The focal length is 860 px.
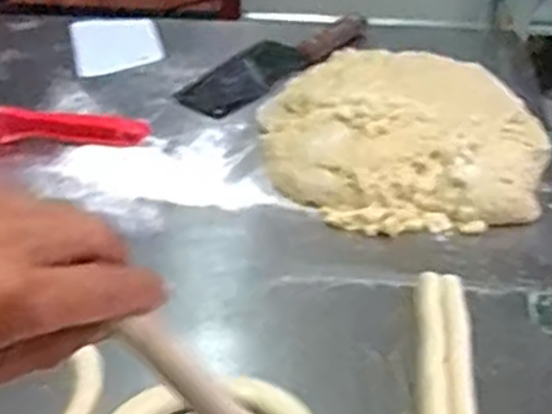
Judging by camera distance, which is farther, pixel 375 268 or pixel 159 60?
pixel 159 60

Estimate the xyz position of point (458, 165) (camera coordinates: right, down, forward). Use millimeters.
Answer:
(168, -38, 797)

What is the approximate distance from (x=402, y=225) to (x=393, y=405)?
20.2cm

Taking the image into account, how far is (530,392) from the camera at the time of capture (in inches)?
24.78

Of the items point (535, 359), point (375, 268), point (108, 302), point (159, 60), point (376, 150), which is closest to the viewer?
point (108, 302)

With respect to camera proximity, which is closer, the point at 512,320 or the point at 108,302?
the point at 108,302

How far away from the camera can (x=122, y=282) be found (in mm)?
335

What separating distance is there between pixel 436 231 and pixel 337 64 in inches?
10.21

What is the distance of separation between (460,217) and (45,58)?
0.564m

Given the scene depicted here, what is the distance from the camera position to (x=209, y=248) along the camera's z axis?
2.536 ft

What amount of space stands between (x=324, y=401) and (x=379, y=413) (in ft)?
0.136

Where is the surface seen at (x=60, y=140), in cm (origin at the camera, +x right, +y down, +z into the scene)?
(-22.6, -7.0, 89.2)

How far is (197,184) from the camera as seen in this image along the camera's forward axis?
0.855m

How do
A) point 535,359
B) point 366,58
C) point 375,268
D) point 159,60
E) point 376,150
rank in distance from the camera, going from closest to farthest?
point 535,359 < point 375,268 < point 376,150 < point 366,58 < point 159,60

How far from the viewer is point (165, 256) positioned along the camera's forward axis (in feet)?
2.525

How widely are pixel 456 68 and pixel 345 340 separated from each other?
0.392 meters

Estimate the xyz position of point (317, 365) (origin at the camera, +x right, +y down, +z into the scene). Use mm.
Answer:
(32, 123, 664)

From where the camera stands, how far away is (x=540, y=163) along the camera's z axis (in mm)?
836

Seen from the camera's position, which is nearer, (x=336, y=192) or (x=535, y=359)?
(x=535, y=359)

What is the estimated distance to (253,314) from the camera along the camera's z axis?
70.5 cm

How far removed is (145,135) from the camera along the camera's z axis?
0.912 m

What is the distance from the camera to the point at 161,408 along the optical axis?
0.600m

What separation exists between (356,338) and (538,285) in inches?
6.51
